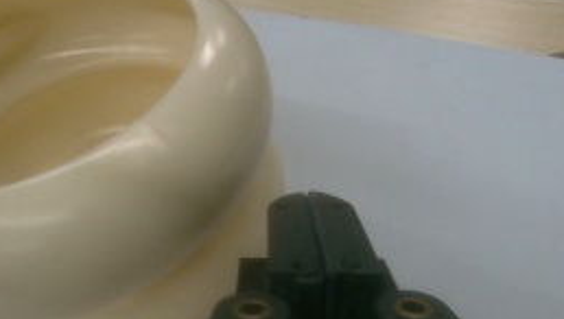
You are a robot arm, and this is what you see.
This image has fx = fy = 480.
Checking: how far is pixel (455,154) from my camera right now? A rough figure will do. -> 204 millimeters.
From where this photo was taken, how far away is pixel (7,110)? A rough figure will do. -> 154 millimeters.
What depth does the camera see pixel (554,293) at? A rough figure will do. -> 158 millimeters.
